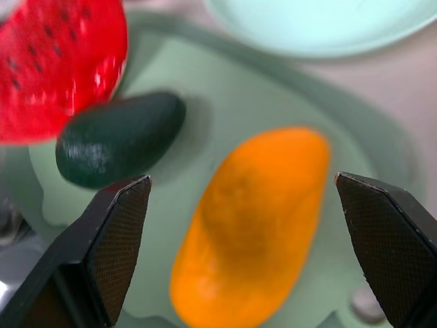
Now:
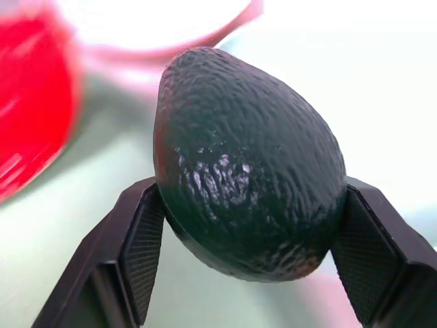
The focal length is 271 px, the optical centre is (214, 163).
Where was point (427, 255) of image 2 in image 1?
on the gripper
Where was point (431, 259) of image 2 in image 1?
on the gripper
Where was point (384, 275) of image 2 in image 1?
on the gripper
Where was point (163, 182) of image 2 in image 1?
on the gripper
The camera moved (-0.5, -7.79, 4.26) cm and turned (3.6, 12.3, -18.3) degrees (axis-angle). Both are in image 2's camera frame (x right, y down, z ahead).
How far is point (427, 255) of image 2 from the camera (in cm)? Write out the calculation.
In image 1: it moves with the camera, so can't triangulate
Depth by eye ~ 5.7 cm
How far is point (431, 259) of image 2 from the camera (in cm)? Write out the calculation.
In image 1: it moves with the camera, so can't triangulate
Depth by eye ~ 5.6 cm
